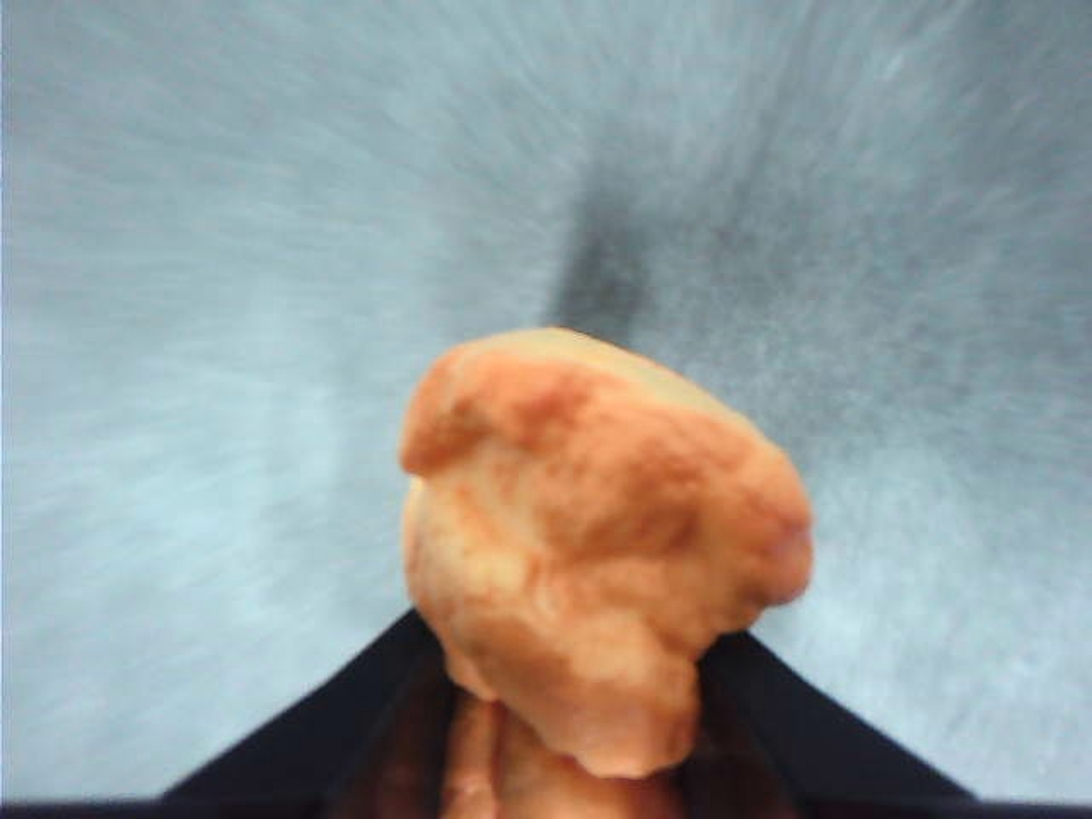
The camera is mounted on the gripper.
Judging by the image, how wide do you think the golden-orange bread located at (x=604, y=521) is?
1.7 inches
